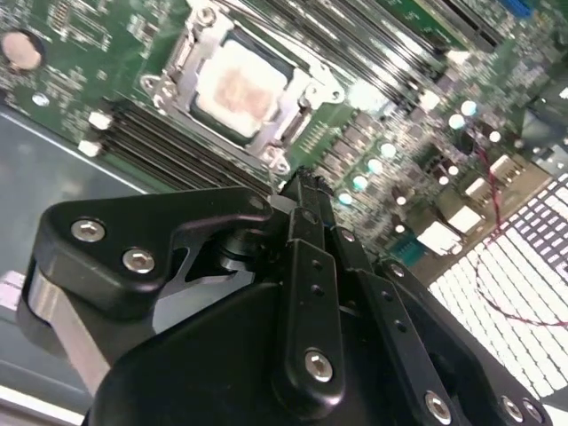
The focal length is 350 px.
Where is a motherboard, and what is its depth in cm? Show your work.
Location: (401, 98)
Edge pixels: (55, 133), (523, 133)
Size in the image = 523 - 55 = 468 px
Real size ~ 29.1 cm
Depth = focal length * real size / size in the image = 350 * 29.1 / 468 = 21.8 cm
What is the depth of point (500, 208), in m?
0.207
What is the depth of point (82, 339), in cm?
6.5
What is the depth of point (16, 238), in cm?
27.4
